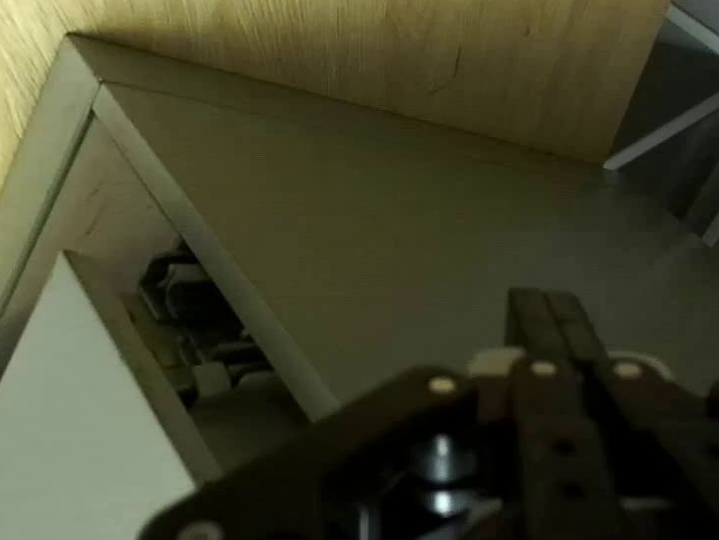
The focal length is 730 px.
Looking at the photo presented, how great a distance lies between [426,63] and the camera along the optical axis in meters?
0.52

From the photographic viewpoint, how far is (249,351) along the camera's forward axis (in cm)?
25.6

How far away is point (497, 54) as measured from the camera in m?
0.56

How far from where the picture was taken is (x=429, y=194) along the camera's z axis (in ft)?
1.43

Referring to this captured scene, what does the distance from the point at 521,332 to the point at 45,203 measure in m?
0.27

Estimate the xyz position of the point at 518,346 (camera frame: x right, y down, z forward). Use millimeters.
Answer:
(32, 15, 145)

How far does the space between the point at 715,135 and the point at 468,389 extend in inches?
44.96

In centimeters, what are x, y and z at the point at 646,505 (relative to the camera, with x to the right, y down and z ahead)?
(3.8, 3.1, 9.5)

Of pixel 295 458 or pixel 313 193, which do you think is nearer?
pixel 295 458

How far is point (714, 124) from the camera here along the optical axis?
1.10m

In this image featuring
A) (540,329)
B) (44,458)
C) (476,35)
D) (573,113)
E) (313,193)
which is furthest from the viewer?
(573,113)

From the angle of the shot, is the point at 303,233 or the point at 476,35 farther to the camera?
the point at 476,35

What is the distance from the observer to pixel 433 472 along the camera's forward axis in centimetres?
12.1

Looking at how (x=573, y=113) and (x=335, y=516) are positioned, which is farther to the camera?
(x=573, y=113)

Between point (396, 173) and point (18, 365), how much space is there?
9.35 inches

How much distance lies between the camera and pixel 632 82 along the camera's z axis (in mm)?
744

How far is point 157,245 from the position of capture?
0.29 metres

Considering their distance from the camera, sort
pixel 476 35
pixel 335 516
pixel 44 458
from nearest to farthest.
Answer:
1. pixel 335 516
2. pixel 44 458
3. pixel 476 35

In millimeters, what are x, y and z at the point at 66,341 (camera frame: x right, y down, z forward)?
(-95, 23, 242)

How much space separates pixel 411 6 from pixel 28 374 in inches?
12.84

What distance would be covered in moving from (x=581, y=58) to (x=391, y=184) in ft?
1.07

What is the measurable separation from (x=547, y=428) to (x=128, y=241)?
24.2 cm

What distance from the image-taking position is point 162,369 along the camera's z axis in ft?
0.78
